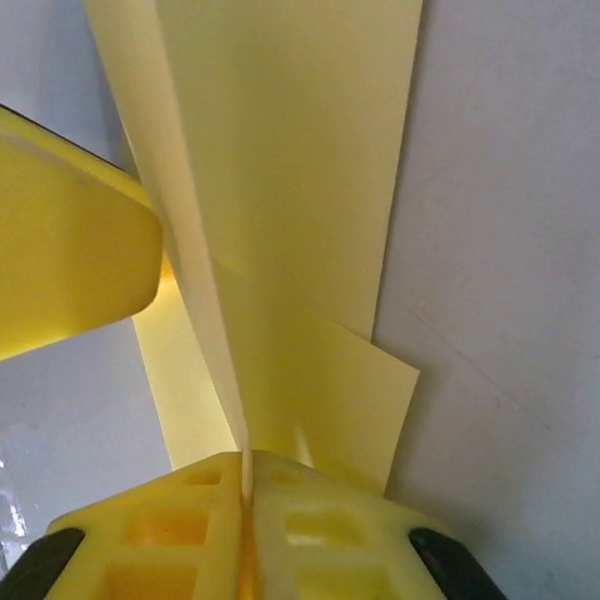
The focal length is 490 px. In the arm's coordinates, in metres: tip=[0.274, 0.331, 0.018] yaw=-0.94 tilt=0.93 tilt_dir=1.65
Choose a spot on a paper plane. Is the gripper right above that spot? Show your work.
Paper plane: at (283, 164)
Going straight down, the gripper lands at: (279, 465)
Error right in the picture: about 0.007 m
Error up in the picture: about 0.058 m
Picture right, in the arm's axes = (cos(yaw), sin(yaw)) = (cos(-0.94), sin(-0.94)) = (0.590, -0.808)
Picture up, in the arm's axes = (-sin(yaw), cos(yaw)) = (0.808, 0.590)
Move = error right * picture right + error up * picture up = 0.007 * (0.590, -0.808) + 0.058 * (0.808, 0.590) = (0.051, 0.029) m
Target = tip + move = (0.274, 0.331) + (0.051, 0.029) = (0.325, 0.360) m
Length of the move = sqrt(0.051^2 + 0.029^2) = 0.059 m
Lined up (within 0.02 m)? 0.059 >= 0.02, so no
